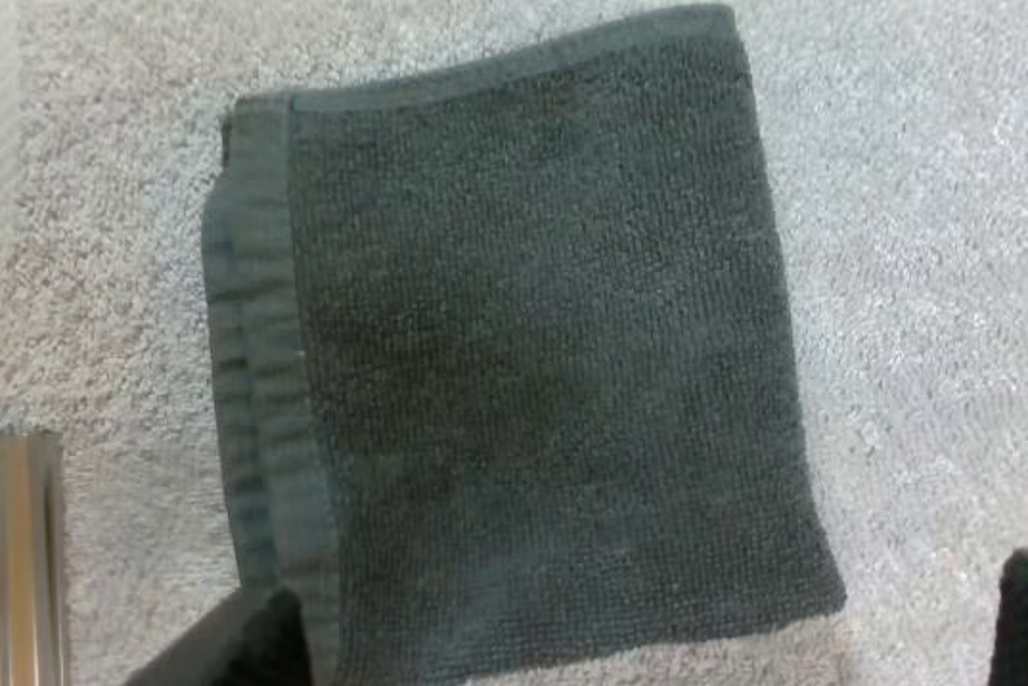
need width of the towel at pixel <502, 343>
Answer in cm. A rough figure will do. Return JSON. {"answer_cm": 15}
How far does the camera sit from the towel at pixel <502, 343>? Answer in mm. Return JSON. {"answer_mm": 298}
